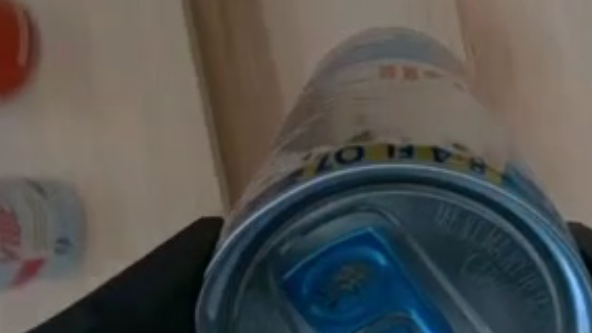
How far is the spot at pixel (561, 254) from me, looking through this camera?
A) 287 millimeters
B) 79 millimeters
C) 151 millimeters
B) 79 millimeters
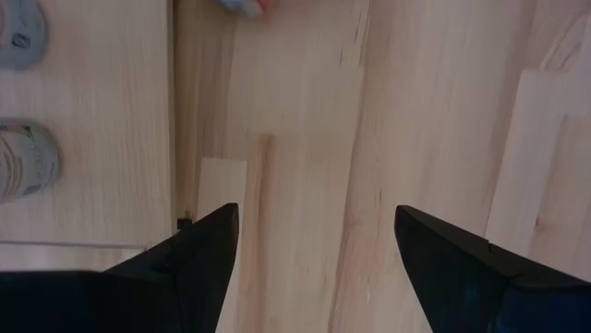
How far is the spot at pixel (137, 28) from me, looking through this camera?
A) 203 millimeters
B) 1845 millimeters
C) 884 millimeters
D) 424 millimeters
A) 203 millimeters
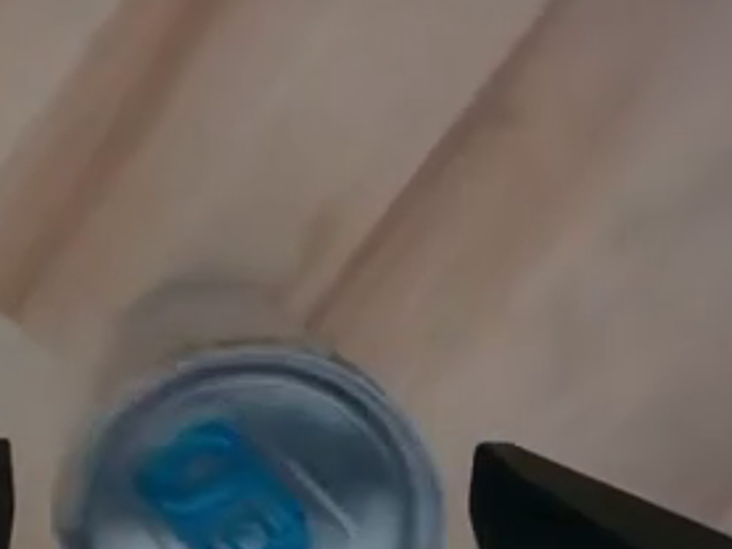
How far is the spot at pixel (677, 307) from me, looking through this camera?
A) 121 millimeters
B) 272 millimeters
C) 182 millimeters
B) 272 millimeters
